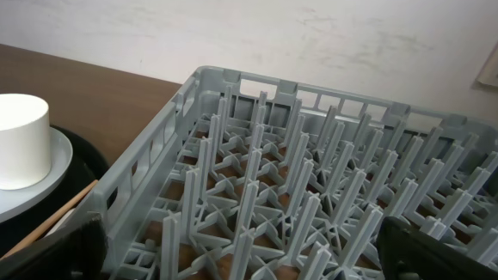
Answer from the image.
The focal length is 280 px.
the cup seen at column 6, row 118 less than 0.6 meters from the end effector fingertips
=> yep
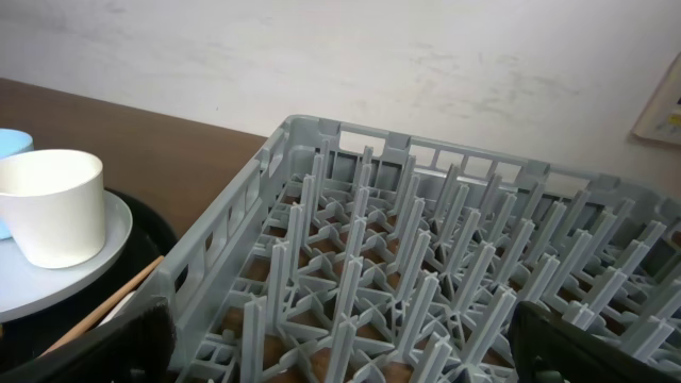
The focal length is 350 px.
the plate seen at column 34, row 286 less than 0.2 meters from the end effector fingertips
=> nope
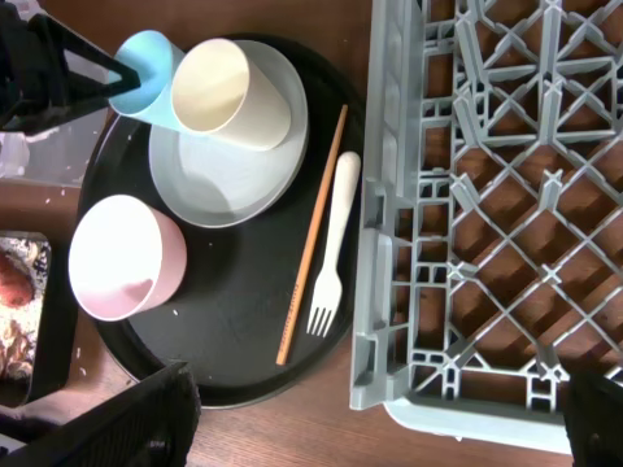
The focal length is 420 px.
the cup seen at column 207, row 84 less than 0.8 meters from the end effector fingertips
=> yep
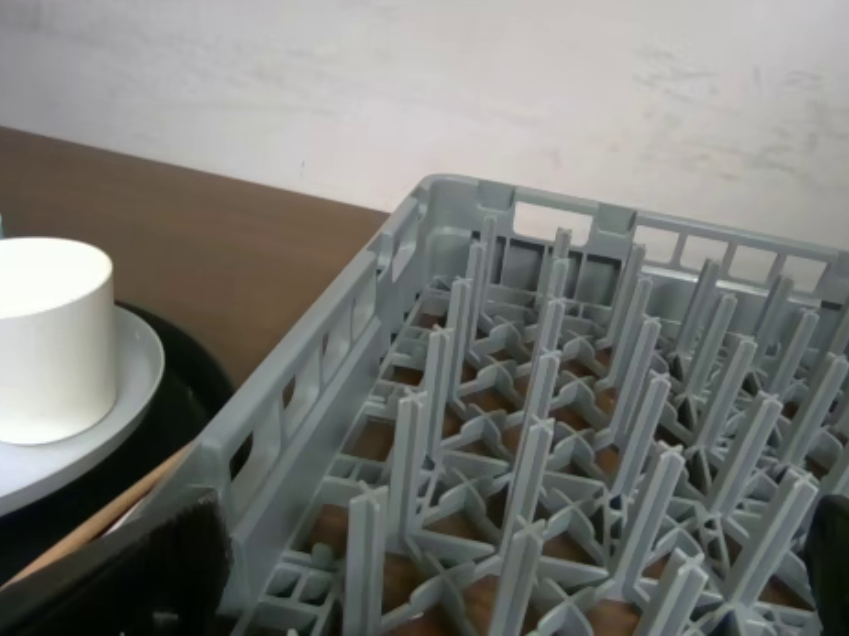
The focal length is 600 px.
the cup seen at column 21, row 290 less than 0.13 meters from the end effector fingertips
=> nope
